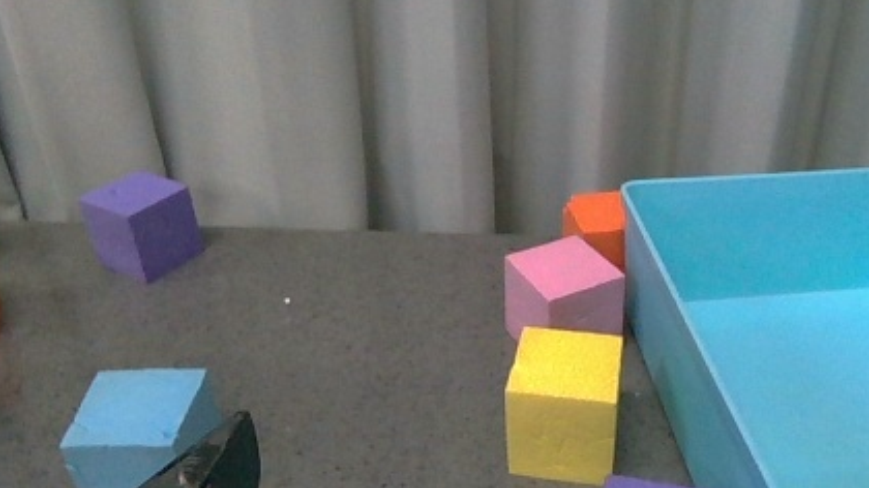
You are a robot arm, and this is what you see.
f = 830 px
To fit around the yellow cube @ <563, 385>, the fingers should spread 5.9 cm.
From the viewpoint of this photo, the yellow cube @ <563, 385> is 44.0 cm away.
